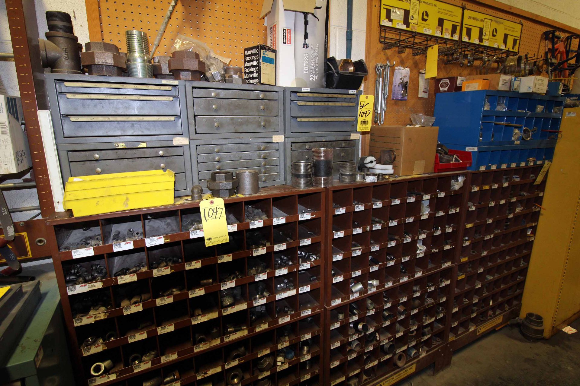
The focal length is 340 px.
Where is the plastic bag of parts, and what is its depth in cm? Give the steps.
Pixel: (204, 55)
Edge pixels: (177, 36), (224, 74)
Size in the image = √((224 − 177)² + (74 − 36)²) = 60 px
Physical size ≈ 22.8 cm
Depth = focal length × physical size / size in the image = 340 × 22.8 / 60 = 129.2 cm
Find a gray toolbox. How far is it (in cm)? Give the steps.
Pixel: (115, 108)
Edge pixels: (50, 106), (186, 110)
Size in the image = √((186 − 50)² + (110 − 106)²) = 136 px
Physical size ≈ 41.6 cm
Depth = focal length × physical size / size in the image = 340 × 41.6 / 136 = 104.0 cm
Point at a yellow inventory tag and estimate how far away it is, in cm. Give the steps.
Pixel: (214, 221)
Edge pixels: (210, 198), (217, 243)
Size in the image = √((217 − 210)² + (243 − 198)²) = 46 px
Physical size ≈ 14.2 cm
Depth = focal length × physical size / size in the image = 340 × 14.2 / 46 = 105.0 cm
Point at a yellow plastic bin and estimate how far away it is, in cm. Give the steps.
Pixel: (118, 191)
Edge pixels: (65, 197), (174, 185)
Size in the image = √((174 − 65)² + (197 − 185)²) = 110 px
Physical size ≈ 31.3 cm
Depth = focal length × physical size / size in the image = 340 × 31.3 / 110 = 96.7 cm
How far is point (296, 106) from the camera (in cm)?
133.0
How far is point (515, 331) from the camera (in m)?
2.237
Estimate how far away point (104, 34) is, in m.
1.238
